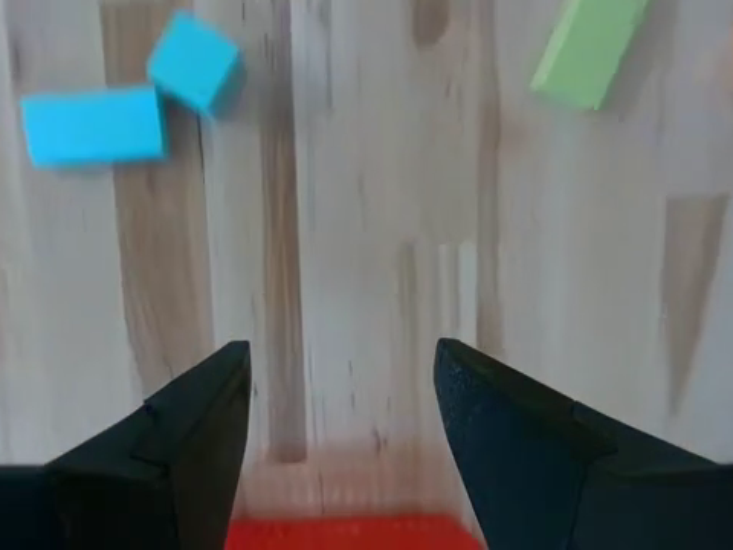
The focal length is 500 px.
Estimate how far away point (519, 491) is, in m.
0.073
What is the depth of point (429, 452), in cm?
25.8
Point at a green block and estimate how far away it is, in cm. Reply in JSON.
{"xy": [590, 51], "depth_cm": 22.0}
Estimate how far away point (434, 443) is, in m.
0.258
